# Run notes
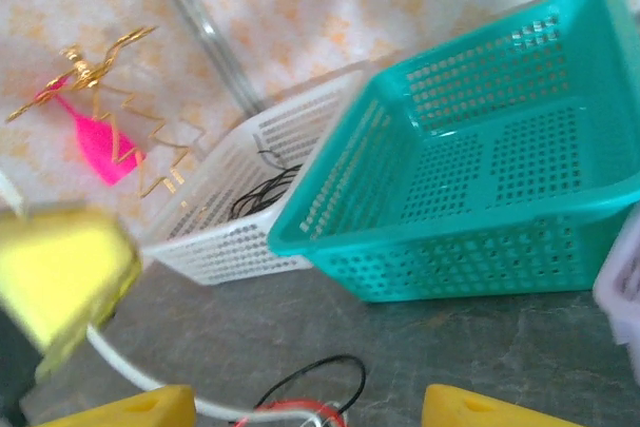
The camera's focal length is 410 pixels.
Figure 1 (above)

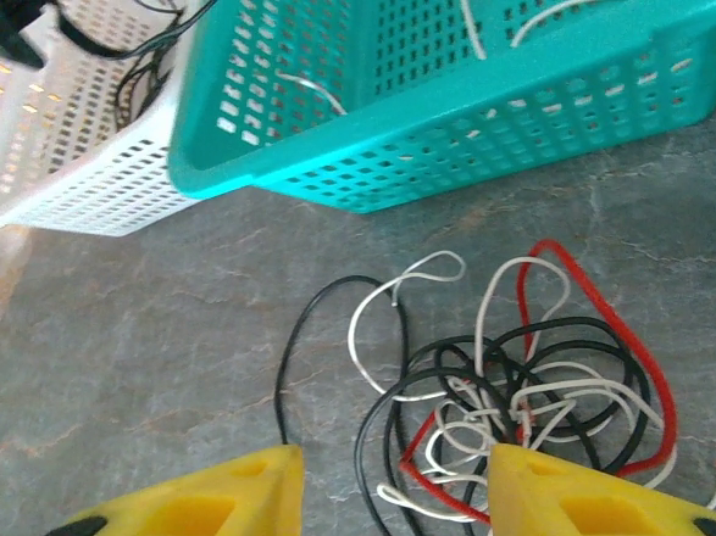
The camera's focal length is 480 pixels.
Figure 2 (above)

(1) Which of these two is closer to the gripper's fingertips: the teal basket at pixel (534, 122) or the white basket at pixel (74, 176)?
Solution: The teal basket.
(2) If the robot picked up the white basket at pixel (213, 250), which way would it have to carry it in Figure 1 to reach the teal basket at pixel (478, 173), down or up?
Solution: Up.
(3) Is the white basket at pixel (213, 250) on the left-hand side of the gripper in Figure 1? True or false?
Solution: True.
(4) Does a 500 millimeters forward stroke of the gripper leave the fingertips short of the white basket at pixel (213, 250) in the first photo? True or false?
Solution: False.
